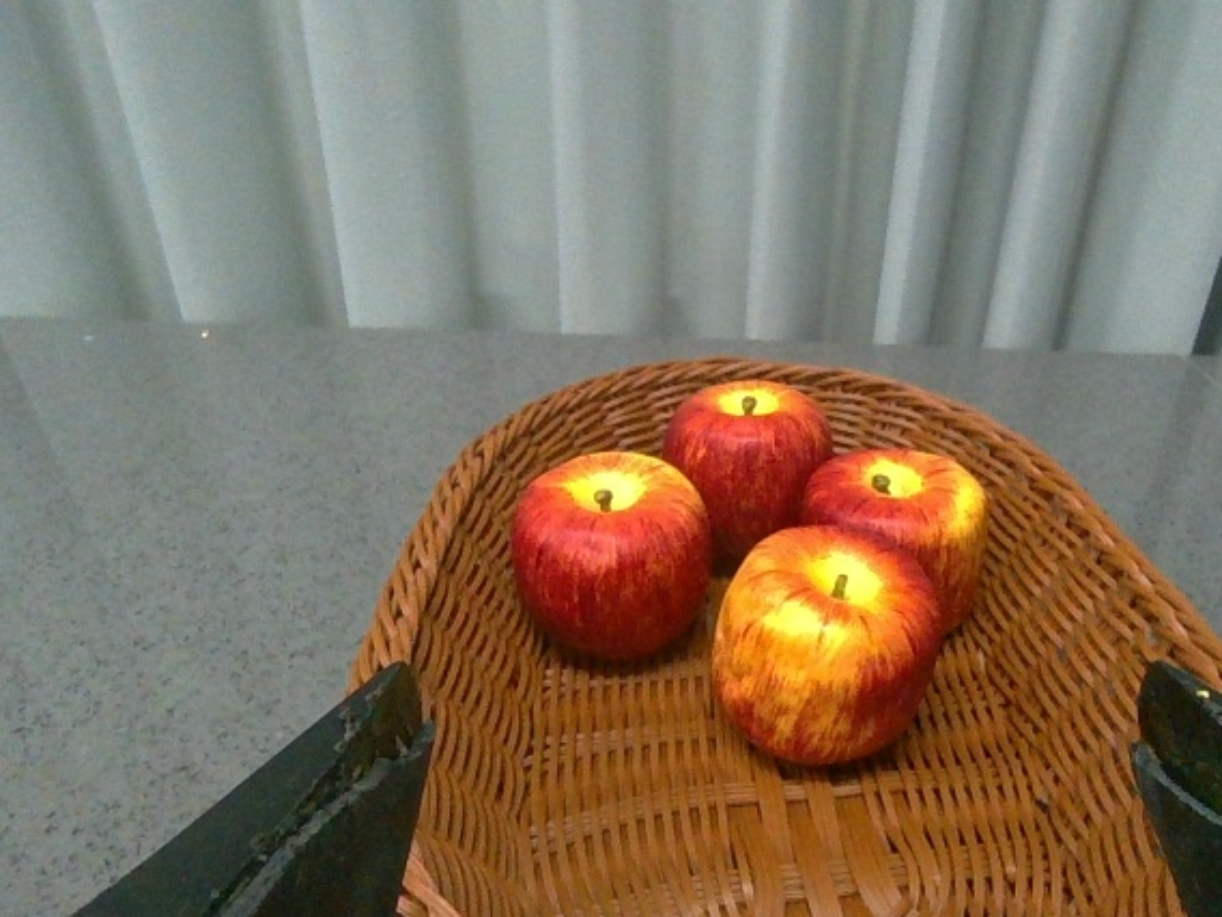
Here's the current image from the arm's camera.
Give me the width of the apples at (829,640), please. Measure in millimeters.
66 mm
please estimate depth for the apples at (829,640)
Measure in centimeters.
24 cm
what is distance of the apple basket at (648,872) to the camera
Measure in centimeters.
24 cm
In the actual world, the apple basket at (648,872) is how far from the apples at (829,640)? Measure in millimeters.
82 mm
